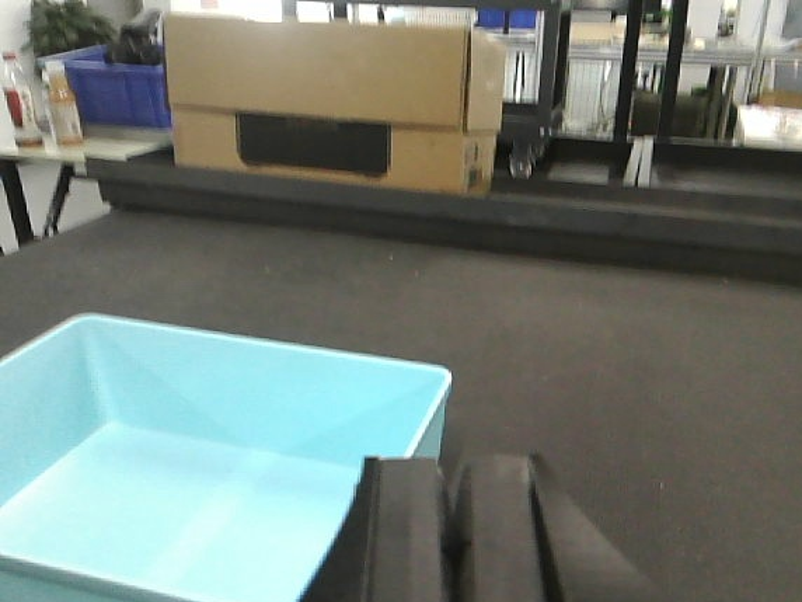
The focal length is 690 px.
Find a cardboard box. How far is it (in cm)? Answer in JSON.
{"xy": [390, 105], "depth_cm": 100.1}
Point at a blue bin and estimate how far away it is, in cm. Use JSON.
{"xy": [182, 463], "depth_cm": 56.4}
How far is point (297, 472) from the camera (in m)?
0.554
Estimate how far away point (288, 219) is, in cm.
109.1
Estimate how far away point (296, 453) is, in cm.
56.8
